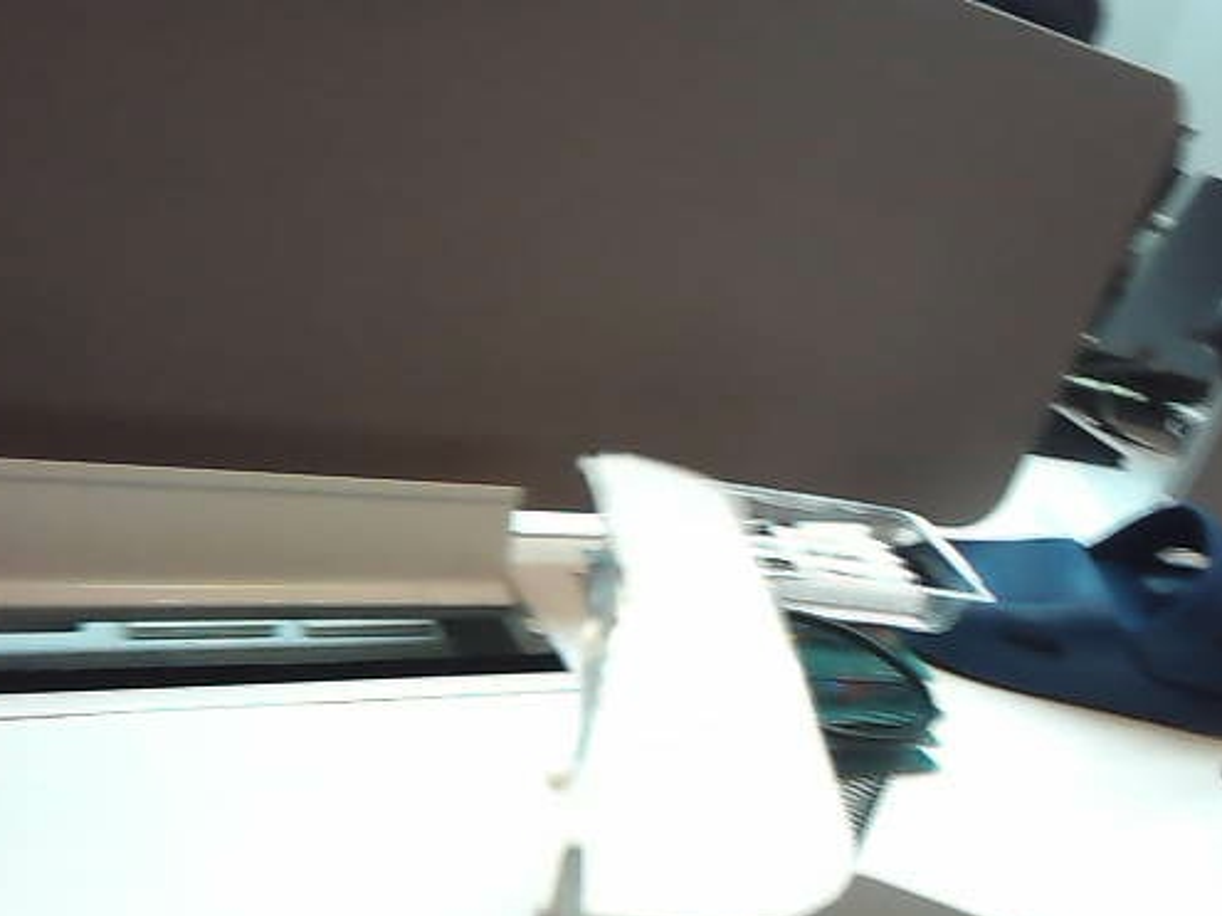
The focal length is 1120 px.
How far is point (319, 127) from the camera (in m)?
0.500
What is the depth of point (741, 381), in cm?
68.5
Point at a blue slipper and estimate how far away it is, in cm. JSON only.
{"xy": [1163, 623], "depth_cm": 67.7}
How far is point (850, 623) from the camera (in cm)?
59.4
